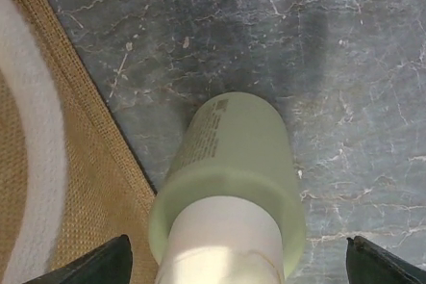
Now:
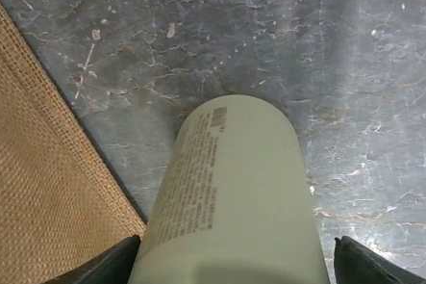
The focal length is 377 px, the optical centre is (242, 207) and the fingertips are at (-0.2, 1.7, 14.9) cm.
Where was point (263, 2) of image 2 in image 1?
[255, 20]
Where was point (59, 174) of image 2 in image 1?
[95, 154]
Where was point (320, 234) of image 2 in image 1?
[309, 215]
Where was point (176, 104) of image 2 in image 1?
[188, 101]
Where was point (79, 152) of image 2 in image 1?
[110, 140]
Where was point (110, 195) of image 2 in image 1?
[133, 178]
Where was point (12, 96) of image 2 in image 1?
[64, 92]
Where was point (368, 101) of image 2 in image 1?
[341, 96]
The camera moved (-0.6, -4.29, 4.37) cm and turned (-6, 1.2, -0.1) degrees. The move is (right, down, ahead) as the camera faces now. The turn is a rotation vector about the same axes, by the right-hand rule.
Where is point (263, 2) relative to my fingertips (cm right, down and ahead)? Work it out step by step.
Same point in image 1: (255, 20)
Lens distortion: small
With the camera's turn undone = (255, 20) rotated by (6, -1.2, 0.1) degrees = (248, -32)
Parallax in y = -32 − 2 = -34 px
Pixels from centre = -32 − 207 = -239 px
Depth = (focal length × move down − pixels from centre × move ahead) / parallax = (377 × (-4.29) − (-239) × 4.37) / (-34) = (-1617.33 − (-1044.43)) / (-34) = -572.9 / (-34) = 16.8 cm
Right of the camera = (x − centre x) × depth / focal length = (263 − 242) × 16.8 / 377 = 0.9 cm
Down from the camera = (y − centre y) × depth / focal length = (2 − 207) × 16.8 / 377 = -9.1 cm
From the fingertips = (right, down, depth) − fingertips = (0.9, -9.1, 16.8) − (-0.2, 1.7, 14.9) = (1.1, -10.8, 1.9) cm
Between the fingers? no
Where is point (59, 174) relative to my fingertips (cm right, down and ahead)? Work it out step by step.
Same point in image 1: (95, 154)
Lens distortion: small
With the camera's turn undone = (95, 154) rotated by (6, -1.2, 0.1) degrees = (83, 112)
Parallax in y = 112 − 174 = -62 px
Pixels from centre = 112 − 207 = -95 px
Depth = (focal length × move down − pixels from centre × move ahead) / parallax = (377 × (-4.29) − (-95) × 4.37) / (-62) = (-1617.33 − (-415.15)) / (-62) = -1202.18 / (-62) = 19.4 cm
Right of the camera = (x − centre x) × depth / focal length = (59 − 242) × 19.4 / 377 = -9.4 cm
Down from the camera = (y − centre y) × depth / focal length = (174 − 207) × 19.4 / 377 = -1.7 cm
From the fingertips = (right, down, depth) − fingertips = (-9.4, -1.7, 19.4) − (-0.2, 1.7, 14.9) = (-9.2, -3.4, 4.5) cm
Between the fingers? no
